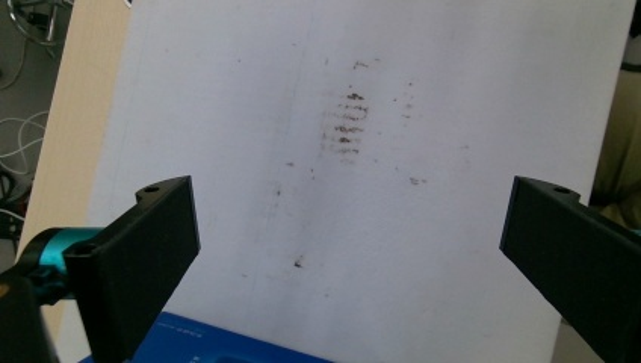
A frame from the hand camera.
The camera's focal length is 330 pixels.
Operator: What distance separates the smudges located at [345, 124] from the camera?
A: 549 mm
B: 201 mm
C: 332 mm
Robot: C
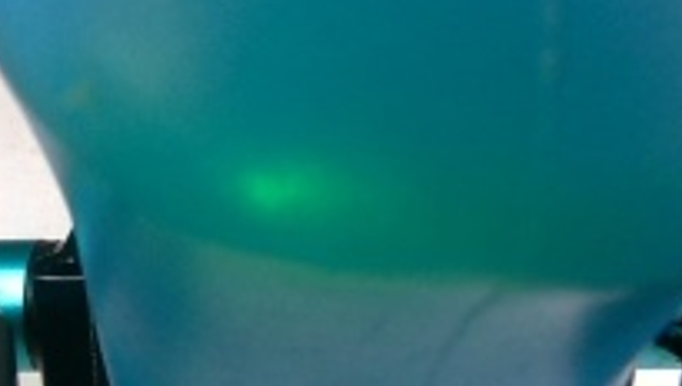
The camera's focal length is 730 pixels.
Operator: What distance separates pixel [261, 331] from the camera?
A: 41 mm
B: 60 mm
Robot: B
